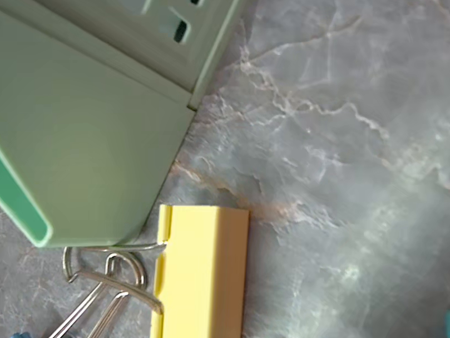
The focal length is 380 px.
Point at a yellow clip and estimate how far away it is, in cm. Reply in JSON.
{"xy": [201, 267], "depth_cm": 13.3}
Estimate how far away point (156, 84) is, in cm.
14.6
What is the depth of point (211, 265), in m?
0.131
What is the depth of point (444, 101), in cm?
12.0
